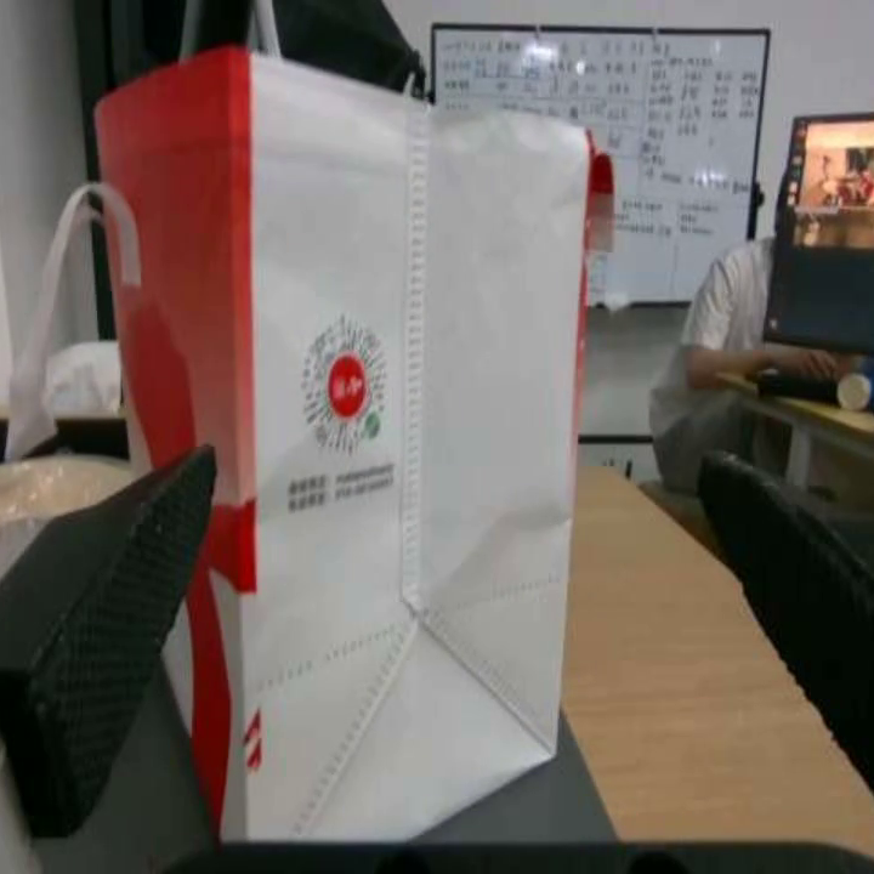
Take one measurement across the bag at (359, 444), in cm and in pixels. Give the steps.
Physical span ≈ 23.8 cm
Endpoints: (132, 444), (575, 444)
Span in pixels = 575 − 132 = 443 px
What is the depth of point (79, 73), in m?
0.939
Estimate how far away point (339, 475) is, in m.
0.253
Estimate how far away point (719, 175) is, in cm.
265.6
